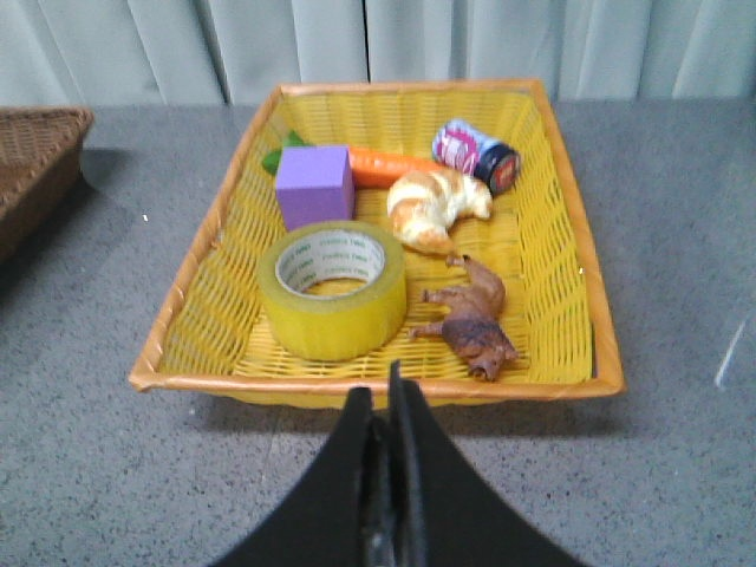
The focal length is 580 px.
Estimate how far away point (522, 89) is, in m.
0.595
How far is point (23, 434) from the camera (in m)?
0.404
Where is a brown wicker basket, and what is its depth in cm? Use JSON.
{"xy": [40, 138], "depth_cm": 64.6}
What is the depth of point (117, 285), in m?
0.514
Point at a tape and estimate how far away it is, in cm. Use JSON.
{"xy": [319, 327], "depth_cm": 39.7}
